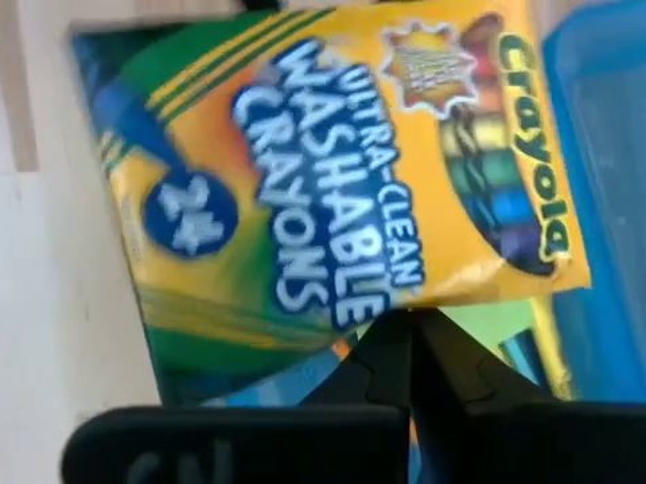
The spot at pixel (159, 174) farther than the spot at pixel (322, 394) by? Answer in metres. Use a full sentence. Along the depth axis, the spot at pixel (159, 174) lies beyond the spot at pixel (322, 394) by 0.024 meters.
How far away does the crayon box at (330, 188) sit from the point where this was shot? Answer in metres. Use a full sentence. The image puts the crayon box at (330, 188) at a depth of 0.083 meters.
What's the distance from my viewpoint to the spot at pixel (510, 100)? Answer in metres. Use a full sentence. In camera coordinates, the spot at pixel (510, 100) has a depth of 0.088 meters.
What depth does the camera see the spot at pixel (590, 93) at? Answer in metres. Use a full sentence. The distance from the camera to the spot at pixel (590, 93) is 0.196 meters.
